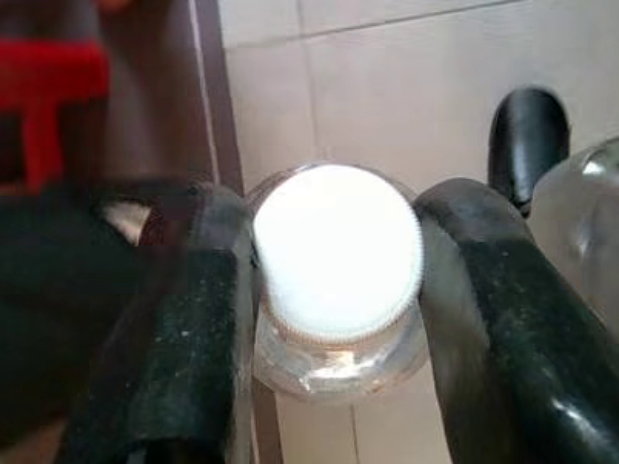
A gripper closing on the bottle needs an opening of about 2.3 cm.
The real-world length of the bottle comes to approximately 3.8 cm.
